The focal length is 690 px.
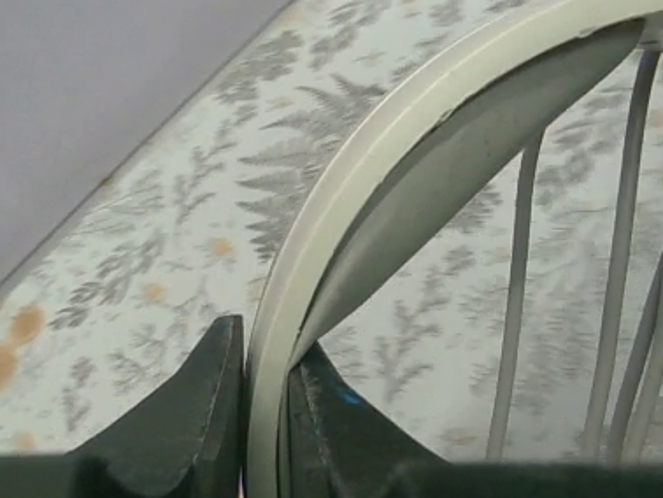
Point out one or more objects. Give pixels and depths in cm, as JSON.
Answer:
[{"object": "arched light grey headband", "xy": [427, 92], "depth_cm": 11.5}]

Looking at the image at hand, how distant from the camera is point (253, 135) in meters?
0.521

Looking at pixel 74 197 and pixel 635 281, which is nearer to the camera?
pixel 635 281

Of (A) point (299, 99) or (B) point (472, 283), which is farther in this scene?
(A) point (299, 99)

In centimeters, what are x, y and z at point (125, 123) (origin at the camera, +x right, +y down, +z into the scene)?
(-16.5, -10.1, 54.1)

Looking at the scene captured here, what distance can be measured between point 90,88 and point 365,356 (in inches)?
11.05

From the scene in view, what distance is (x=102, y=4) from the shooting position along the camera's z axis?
0.464 metres

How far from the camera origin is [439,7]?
1.734 feet

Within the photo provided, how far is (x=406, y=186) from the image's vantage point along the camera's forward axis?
0.121 m

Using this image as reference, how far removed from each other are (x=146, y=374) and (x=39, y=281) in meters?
0.127

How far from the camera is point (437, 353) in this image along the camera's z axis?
0.427 meters

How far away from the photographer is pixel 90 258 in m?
0.510

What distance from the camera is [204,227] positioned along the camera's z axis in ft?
1.636

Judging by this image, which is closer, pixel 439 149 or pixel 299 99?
pixel 439 149

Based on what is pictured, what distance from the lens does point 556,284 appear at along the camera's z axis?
1.403ft

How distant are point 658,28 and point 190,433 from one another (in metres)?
0.103

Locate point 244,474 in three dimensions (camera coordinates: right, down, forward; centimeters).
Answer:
(-1.5, 3.9, 11.9)

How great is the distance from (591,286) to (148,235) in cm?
30.5
